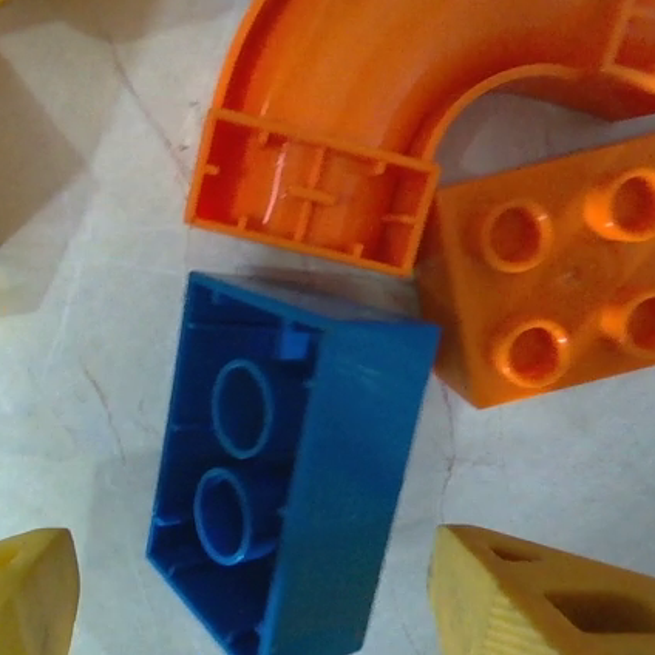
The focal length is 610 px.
Left or right: where is the orange lego at x=584, y=268 relative to the jaws? Answer in JSON. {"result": "right"}
How far must you still advance to be level with the orange lego at x=584, y=268? Give it in metres. Answer in JSON. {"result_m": 0.008}
relative position of the blue lego at x=241, y=532 wrt fingertips in gripper coords
Give it in metres. Answer in JSON. Use signs: + is right and down and forward. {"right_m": -0.002, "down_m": -0.009, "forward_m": -0.003}
Determine, in the wrist camera frame, whether the TCP must shift up or down to point straight at the orange lego at x=584, y=268. Answer in JSON. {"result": "up"}
